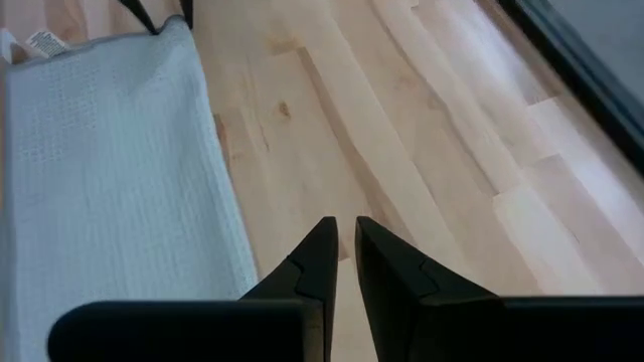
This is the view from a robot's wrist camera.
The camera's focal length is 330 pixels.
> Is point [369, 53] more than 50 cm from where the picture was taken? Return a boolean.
false
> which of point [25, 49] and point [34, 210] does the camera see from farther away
point [25, 49]
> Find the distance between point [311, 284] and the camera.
6.3 cm
